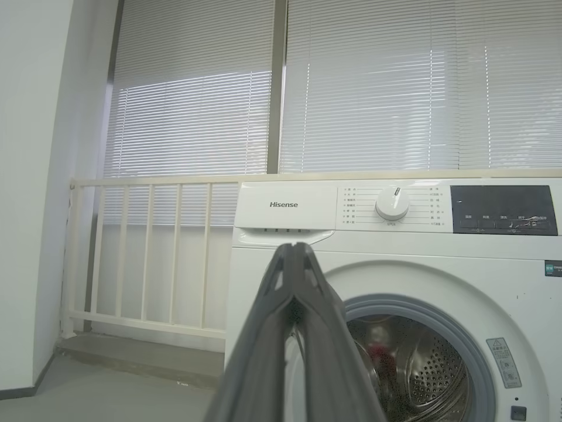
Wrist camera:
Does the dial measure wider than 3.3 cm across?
Yes.
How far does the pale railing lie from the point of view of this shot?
The camera is 154.0 cm from the pale railing.
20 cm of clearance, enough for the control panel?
Yes.
